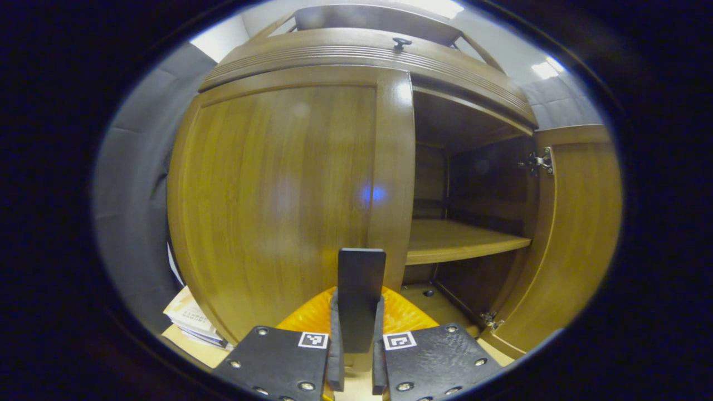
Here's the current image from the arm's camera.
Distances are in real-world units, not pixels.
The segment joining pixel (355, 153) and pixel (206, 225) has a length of 18.4 cm.
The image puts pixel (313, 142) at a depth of 15.0 cm.
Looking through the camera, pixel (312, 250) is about 15.5 cm away.
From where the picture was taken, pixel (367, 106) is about 14.9 cm away.
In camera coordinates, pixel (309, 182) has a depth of 15.2 cm.
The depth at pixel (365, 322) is 11.5 cm.
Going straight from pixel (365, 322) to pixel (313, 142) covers 18.2 cm.
